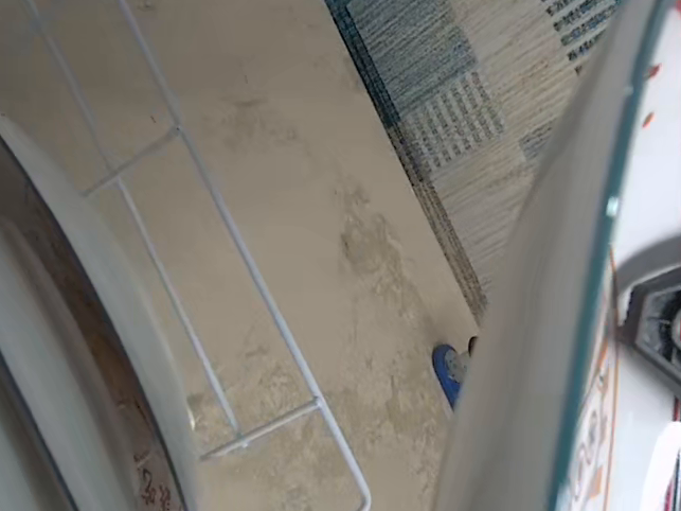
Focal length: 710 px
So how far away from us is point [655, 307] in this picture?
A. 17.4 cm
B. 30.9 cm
A
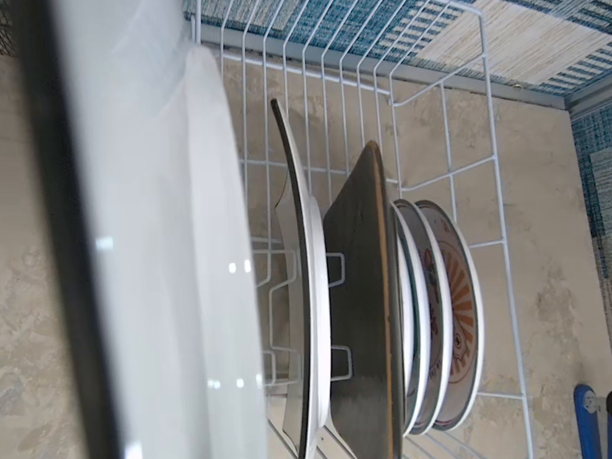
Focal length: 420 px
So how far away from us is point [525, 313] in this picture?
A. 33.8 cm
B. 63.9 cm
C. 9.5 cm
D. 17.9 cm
B
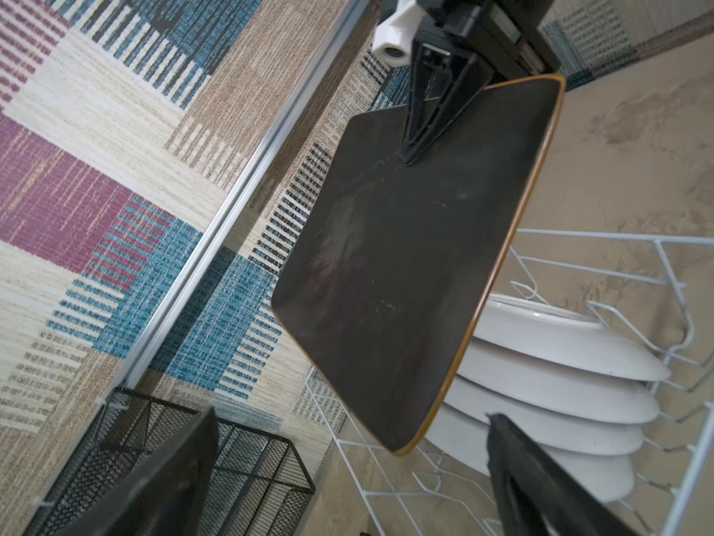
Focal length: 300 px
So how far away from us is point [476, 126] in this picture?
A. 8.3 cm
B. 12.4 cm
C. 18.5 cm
C
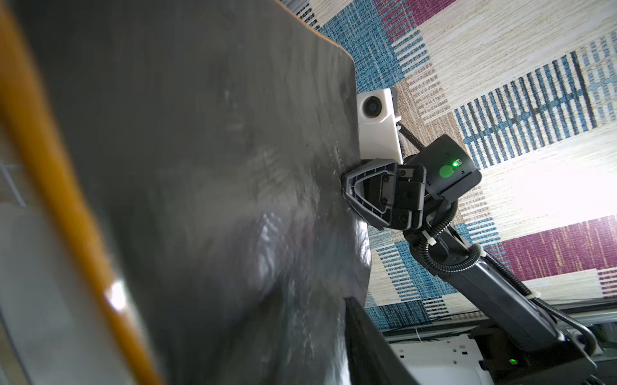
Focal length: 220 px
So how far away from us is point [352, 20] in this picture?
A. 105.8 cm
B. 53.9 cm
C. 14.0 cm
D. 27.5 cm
B
